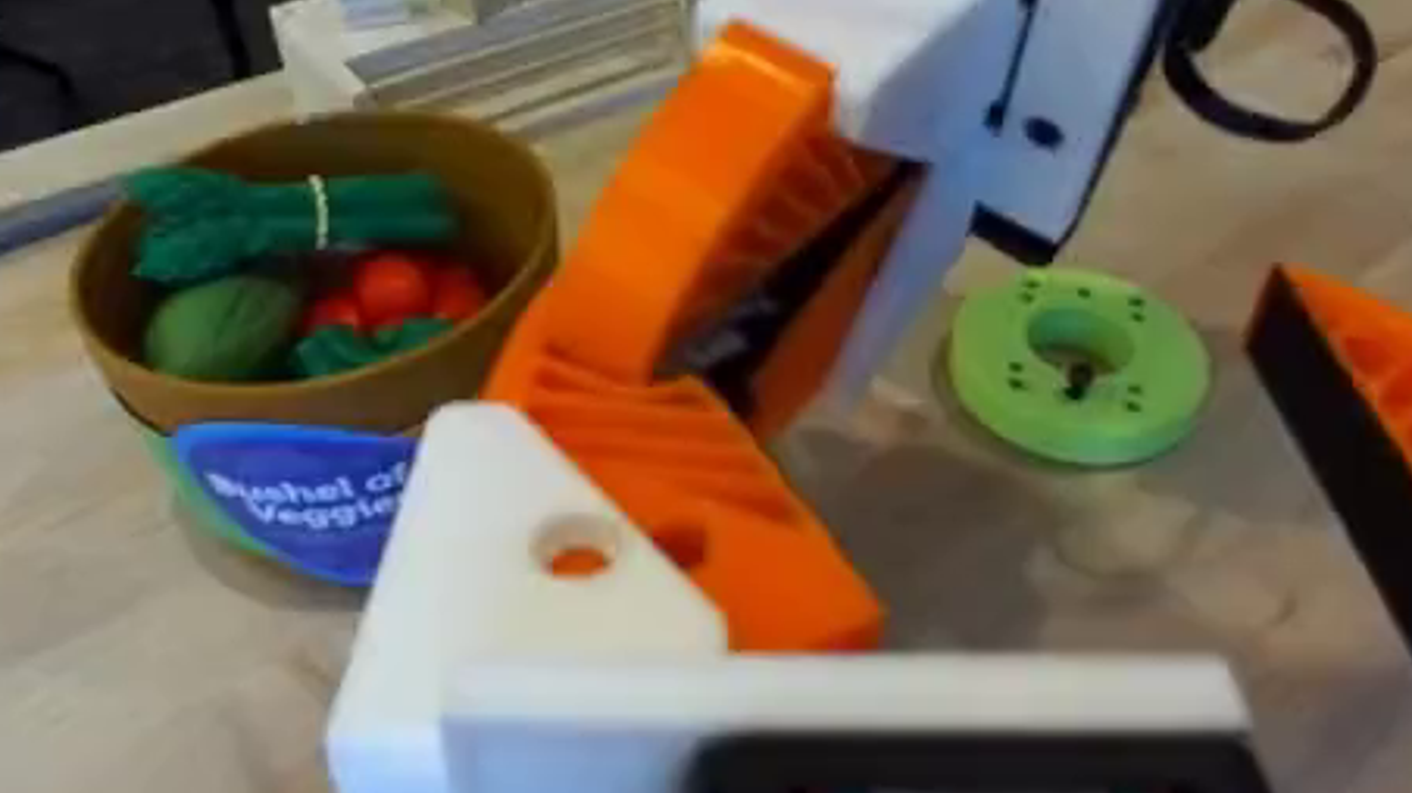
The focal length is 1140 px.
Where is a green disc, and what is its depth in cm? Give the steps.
Pixel: (1079, 357)
Edge pixels: (952, 352), (1206, 383)
Size in pixels = √((1206 − 952)² + (383 − 352)²) = 256 px
Physical size ≈ 8.7 cm
Distance from the camera = focal length × physical size ÷ size in pixels = 1140 × 8.7 ÷ 256 = 38.7 cm
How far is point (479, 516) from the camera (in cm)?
11.3
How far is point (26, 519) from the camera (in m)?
0.37
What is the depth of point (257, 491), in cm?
30.4
